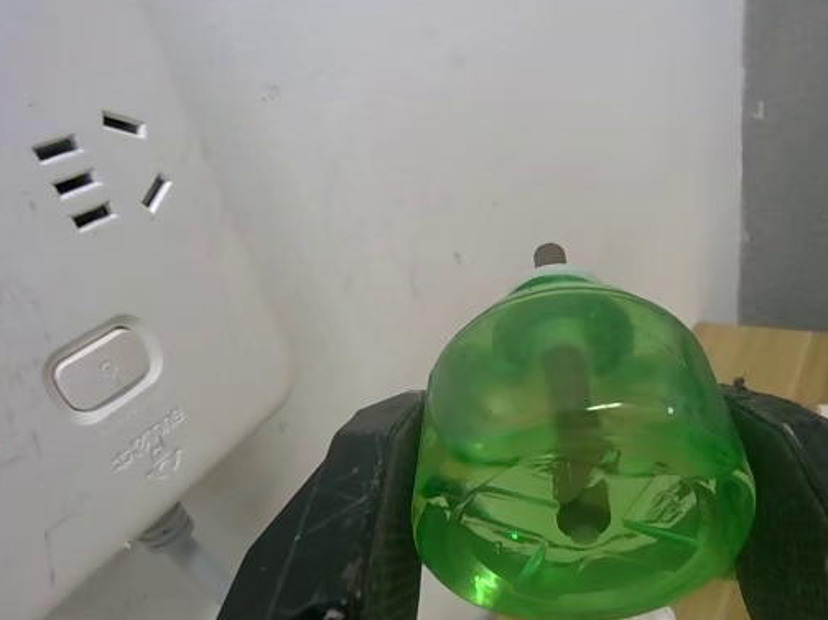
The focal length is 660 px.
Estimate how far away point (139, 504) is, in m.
0.126
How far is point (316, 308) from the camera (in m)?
0.215
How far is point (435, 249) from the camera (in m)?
0.267
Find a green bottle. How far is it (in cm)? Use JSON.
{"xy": [586, 495], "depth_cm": 7.4}
